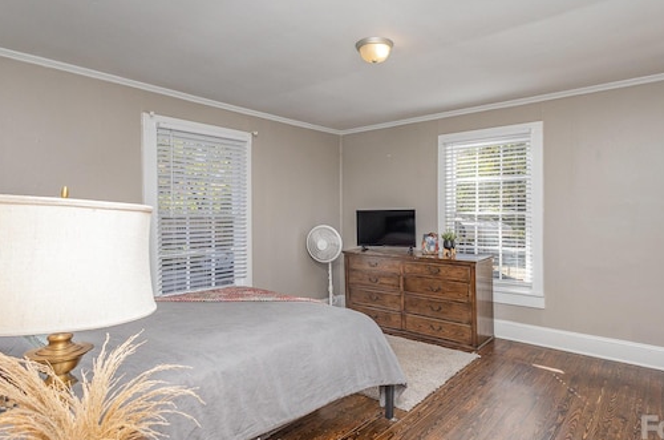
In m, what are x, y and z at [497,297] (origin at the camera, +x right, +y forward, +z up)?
(1.75, 4.12, -0.81)

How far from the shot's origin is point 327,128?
17.3 feet

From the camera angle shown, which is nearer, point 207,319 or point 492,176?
point 207,319

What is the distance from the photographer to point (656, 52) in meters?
2.66

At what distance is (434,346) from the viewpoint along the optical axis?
12.6 ft

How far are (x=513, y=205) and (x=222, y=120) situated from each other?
3151mm

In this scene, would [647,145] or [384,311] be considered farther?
[384,311]

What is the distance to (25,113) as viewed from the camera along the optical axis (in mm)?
3008

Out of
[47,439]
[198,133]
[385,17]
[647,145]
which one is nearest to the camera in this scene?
[47,439]

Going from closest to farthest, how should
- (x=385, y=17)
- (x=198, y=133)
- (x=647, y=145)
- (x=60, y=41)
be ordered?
1. (x=385, y=17)
2. (x=60, y=41)
3. (x=647, y=145)
4. (x=198, y=133)

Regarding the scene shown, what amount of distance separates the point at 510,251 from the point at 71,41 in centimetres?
412

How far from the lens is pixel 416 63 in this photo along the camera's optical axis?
9.66 ft

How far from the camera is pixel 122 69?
3217 mm

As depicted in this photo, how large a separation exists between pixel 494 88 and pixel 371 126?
1888 mm

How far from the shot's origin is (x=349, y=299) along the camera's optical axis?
4.65m

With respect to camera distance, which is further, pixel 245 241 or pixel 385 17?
pixel 245 241

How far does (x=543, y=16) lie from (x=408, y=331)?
3070mm

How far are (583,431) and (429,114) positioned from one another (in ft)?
11.0

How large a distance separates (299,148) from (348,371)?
326 cm

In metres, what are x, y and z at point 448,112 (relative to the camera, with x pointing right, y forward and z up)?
(1.32, 4.40, 1.22)

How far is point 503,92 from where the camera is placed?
3.62 meters

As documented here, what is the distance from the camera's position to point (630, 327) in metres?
3.34

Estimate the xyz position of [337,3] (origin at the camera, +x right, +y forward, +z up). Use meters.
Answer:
(0.04, 2.11, 1.16)
